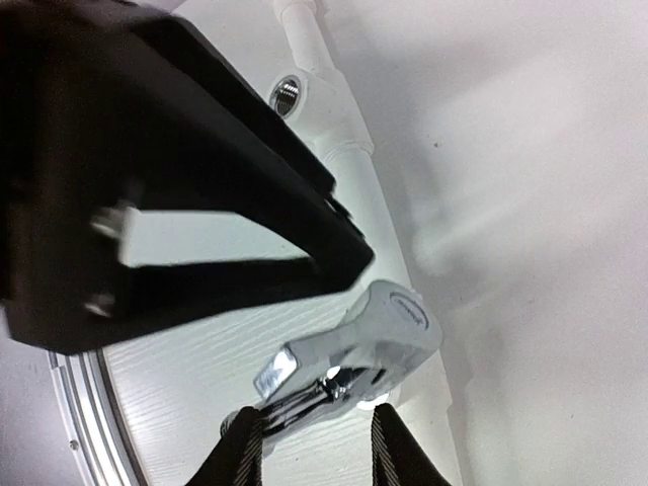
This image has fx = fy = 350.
(1) Would you say point [122, 422] or point [538, 402] is farther from the camera?
Solution: Point [122, 422]
(2) Please determine how far apart point [536, 15] and point [122, 422] are. Answer in cm.
Solution: 50cm
(3) How far is point [536, 15] from me, looking through this camera? Answer in cm.
Solution: 19cm
(4) Find the distance between point [118, 332] and the camera. Answer in cm.
Solution: 7cm
(5) How much distance lies between point [441, 280] and point [118, 332], point to point? Answer in cm.
Solution: 17cm
(6) What's the depth to point [503, 28]? Answer in cm.
Solution: 20cm
